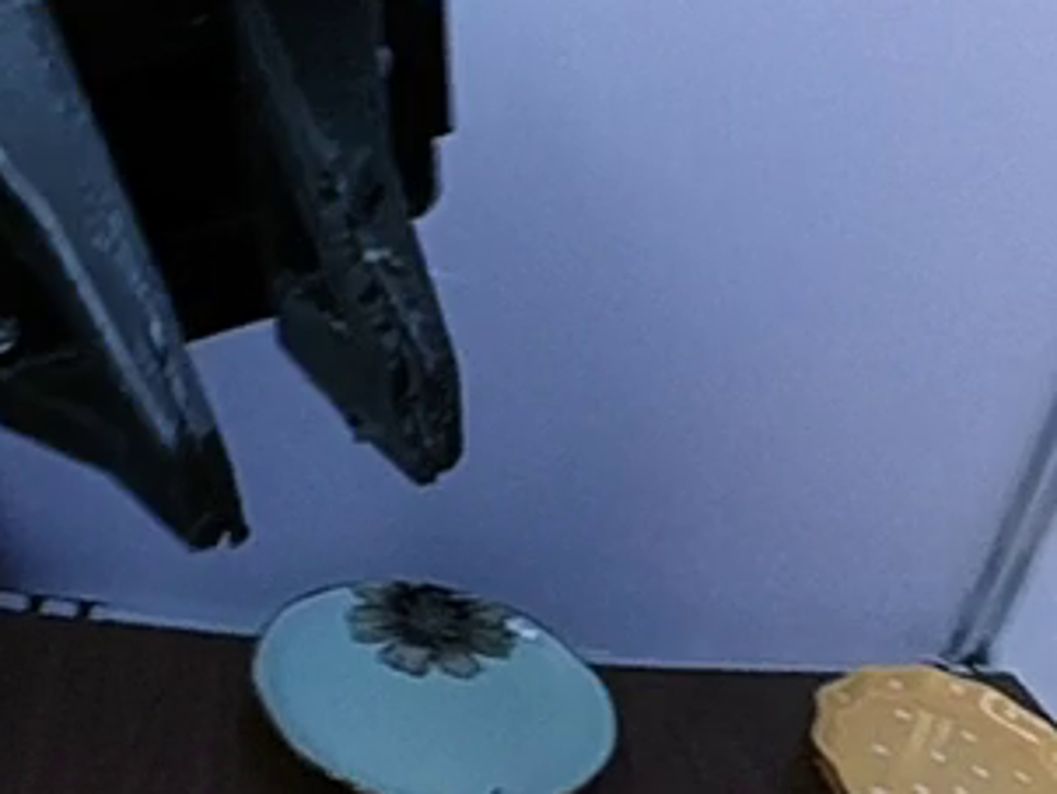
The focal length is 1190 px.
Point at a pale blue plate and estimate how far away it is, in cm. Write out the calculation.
Location: (502, 715)
Edge pixels: (253, 670), (613, 739)
Apparent size = √((613 − 253)² + (739 − 670)²) = 367 px
Real size ≈ 19.5 cm
Distance from the camera = focal length × real size ÷ apparent size = 1190 × 19.5 ÷ 367 = 63.2 cm
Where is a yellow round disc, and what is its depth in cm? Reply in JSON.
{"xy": [936, 760], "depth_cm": 67.3}
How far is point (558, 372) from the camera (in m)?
0.715
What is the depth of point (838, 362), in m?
0.757
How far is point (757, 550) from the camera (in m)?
0.797
